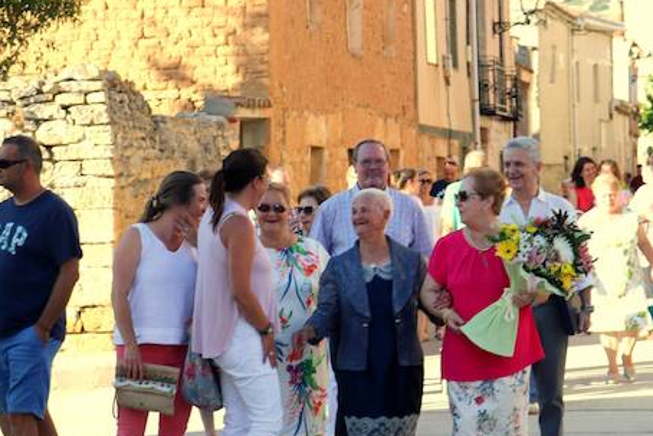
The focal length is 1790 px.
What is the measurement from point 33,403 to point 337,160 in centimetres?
1879

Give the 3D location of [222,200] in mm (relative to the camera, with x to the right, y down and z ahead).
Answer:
(-469, -78, 8045)

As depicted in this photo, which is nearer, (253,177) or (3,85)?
(253,177)

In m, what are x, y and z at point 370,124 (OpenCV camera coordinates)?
(0.71, -1.51, 28.94)

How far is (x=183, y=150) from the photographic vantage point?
19791mm

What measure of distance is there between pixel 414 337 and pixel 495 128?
106ft

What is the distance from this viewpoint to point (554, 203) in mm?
10000

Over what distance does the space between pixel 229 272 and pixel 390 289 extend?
93 cm

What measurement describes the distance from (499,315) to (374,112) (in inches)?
831

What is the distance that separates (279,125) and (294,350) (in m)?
15.3

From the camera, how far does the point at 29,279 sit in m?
8.57

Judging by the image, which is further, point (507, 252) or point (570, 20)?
point (570, 20)

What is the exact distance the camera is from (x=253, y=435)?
7.95m

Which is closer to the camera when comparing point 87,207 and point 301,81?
point 87,207

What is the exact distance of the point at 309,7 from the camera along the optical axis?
85.5ft

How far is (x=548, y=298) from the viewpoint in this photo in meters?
9.11

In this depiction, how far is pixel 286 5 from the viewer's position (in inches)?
968

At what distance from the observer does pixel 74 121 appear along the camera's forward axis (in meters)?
17.5

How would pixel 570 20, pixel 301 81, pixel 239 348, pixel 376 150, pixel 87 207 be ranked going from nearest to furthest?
pixel 239 348 < pixel 376 150 < pixel 87 207 < pixel 301 81 < pixel 570 20

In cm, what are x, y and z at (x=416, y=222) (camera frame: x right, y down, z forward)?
(53, 3, 1059)

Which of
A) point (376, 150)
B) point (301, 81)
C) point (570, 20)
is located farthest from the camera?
point (570, 20)

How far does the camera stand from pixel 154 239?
8.32 m

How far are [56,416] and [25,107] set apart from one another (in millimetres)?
4848
